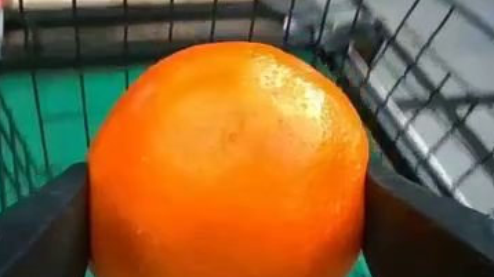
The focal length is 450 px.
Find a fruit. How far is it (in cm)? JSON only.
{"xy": [229, 156], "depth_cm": 8.4}
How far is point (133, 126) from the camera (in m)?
0.091
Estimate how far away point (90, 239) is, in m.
0.096
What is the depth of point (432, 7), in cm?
227.7
